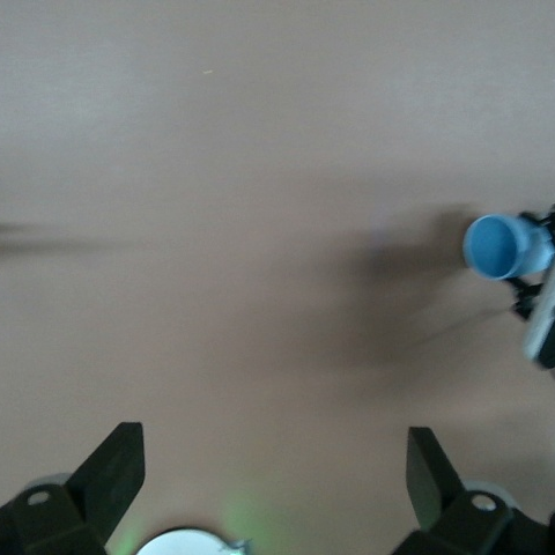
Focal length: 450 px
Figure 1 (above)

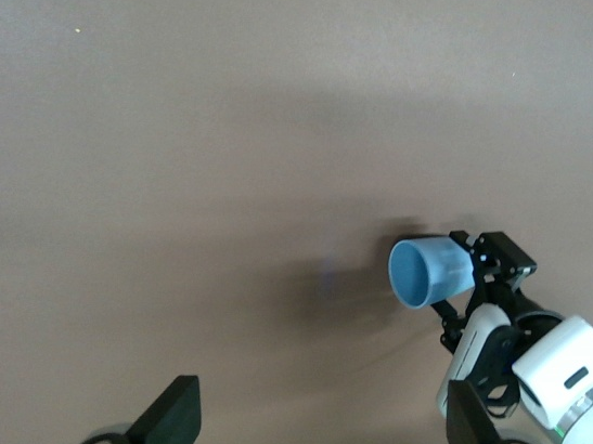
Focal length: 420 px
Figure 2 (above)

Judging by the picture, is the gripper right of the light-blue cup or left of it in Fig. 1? left
